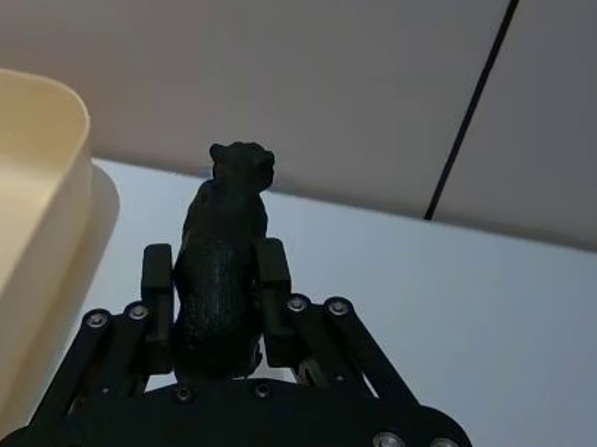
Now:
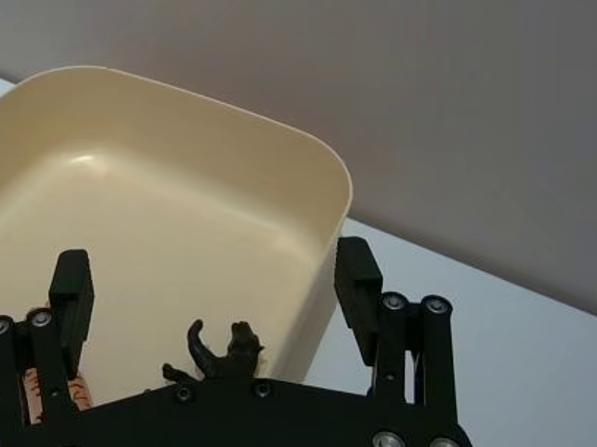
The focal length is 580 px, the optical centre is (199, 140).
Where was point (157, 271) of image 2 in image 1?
out of view
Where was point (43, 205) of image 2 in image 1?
out of view
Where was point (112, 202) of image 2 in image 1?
out of view
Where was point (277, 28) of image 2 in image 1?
out of view
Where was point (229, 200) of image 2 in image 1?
out of view
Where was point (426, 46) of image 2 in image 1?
out of view
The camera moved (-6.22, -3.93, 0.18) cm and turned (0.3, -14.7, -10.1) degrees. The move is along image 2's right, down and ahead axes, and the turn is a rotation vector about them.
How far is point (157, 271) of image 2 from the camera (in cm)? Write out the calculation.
Same point in image 1: out of view, so can't triangulate
Depth ≈ 37.3 cm
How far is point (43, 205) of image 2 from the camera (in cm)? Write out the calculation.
Same point in image 1: out of view, so can't triangulate
Depth ≈ 41.9 cm
